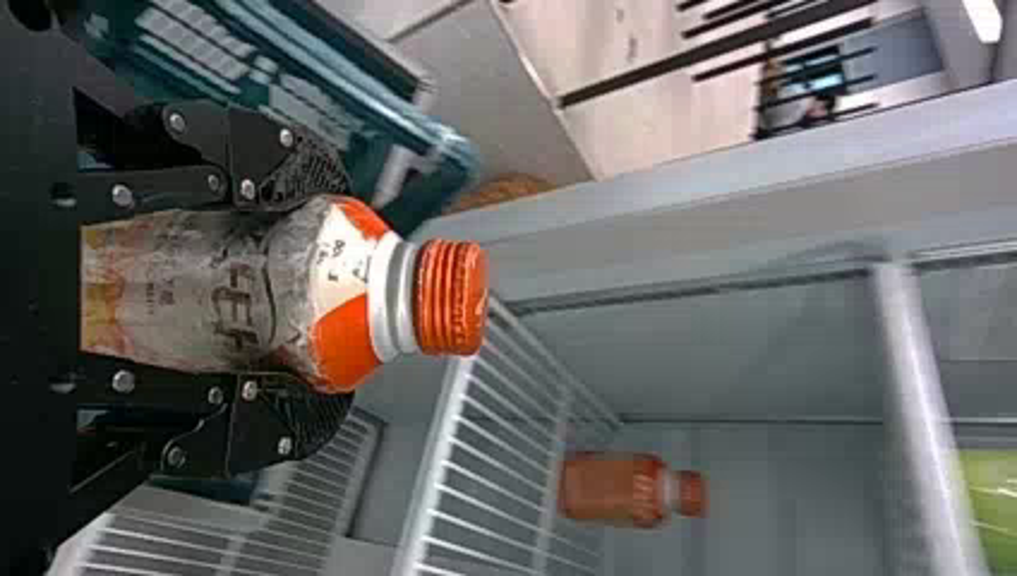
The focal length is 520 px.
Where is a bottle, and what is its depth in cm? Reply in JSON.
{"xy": [620, 490], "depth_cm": 45.7}
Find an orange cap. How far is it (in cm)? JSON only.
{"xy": [449, 306], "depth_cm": 16.6}
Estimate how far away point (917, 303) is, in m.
0.349
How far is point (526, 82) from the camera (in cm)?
106.2
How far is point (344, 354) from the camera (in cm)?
16.1
